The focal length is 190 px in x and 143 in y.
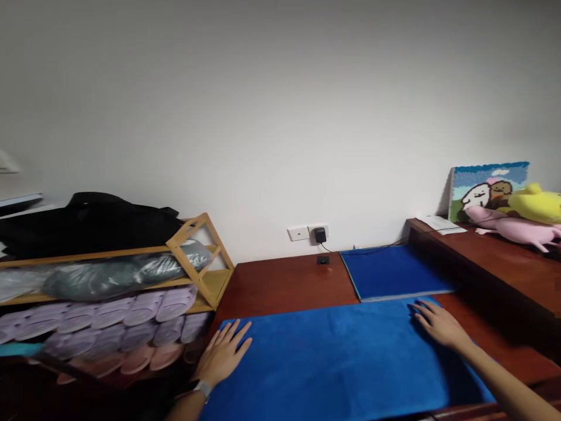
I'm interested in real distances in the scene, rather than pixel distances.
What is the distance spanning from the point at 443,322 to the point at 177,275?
76.6 centimetres

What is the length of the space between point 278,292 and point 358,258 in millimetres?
368

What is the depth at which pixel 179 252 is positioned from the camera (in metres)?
0.578

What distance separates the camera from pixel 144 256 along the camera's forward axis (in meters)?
0.673

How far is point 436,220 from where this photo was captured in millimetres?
704

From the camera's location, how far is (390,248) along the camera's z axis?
788 mm

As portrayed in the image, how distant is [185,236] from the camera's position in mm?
619

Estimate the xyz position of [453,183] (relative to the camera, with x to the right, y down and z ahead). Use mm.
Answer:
(697, -145, 633)

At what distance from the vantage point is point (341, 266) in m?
0.753

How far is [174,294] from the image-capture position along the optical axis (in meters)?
0.784

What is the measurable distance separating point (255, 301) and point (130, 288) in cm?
37.7

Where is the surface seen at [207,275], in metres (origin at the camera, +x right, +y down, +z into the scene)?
(-0.295, 0.368, 0.894)

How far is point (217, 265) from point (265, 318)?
15.83 inches

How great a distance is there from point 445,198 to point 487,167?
21.0 centimetres

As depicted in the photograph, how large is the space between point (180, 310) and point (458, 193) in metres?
1.186

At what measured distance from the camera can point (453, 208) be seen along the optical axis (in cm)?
66.6

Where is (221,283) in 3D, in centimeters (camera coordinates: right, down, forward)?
(-22.4, 38.9, 83.3)

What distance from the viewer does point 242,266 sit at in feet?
2.972
